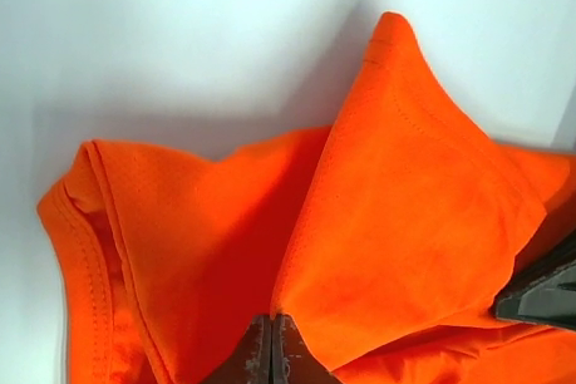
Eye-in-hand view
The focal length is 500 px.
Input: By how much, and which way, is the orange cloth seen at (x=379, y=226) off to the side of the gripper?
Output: Right 43 millimetres
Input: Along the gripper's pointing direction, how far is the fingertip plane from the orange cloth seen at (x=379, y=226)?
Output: Approx. 55 millimetres
